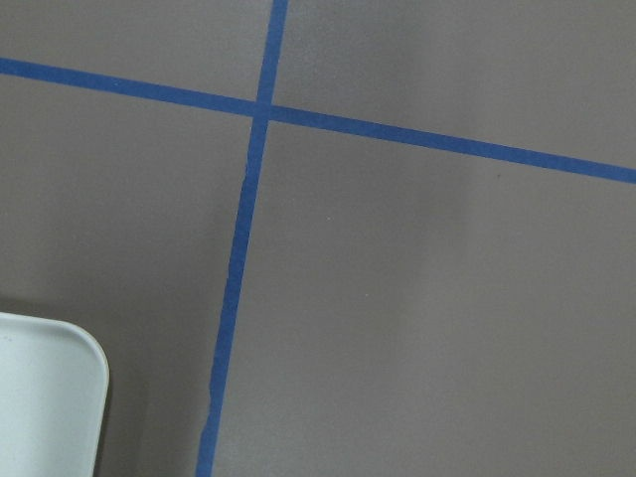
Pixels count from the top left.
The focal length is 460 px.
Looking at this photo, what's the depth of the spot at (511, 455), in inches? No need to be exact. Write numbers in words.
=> Twelve inches
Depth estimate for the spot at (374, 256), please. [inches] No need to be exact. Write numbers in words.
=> Twelve inches
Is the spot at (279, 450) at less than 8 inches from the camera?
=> No
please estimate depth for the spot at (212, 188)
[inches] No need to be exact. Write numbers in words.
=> Twelve inches
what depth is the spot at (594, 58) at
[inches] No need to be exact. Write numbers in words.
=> Thirteen inches
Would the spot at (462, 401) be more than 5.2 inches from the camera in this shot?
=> Yes
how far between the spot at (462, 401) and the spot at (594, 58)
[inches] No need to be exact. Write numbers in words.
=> Ten inches
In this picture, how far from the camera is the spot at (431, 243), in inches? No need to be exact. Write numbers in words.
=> Twelve inches
